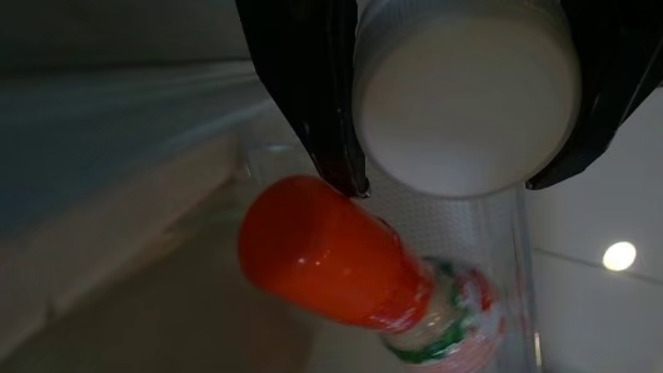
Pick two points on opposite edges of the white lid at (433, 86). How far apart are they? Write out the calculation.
Actual size ≈ 3.4 cm
Endpoints: (354, 86), (579, 86)
Size in pixels = 579 - 354 = 225 px
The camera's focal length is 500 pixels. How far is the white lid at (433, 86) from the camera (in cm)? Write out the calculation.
Distance = focal length * actual size / size in pixels = 500 * 3.4 / 225 = 7.6 cm
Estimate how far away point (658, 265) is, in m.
0.92
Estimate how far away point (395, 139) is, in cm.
8.1
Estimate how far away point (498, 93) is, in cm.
7.5
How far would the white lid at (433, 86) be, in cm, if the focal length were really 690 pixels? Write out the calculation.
Distance = focal length * actual size / size in pixels = 690 * 3.4 / 225 = 10.4 cm
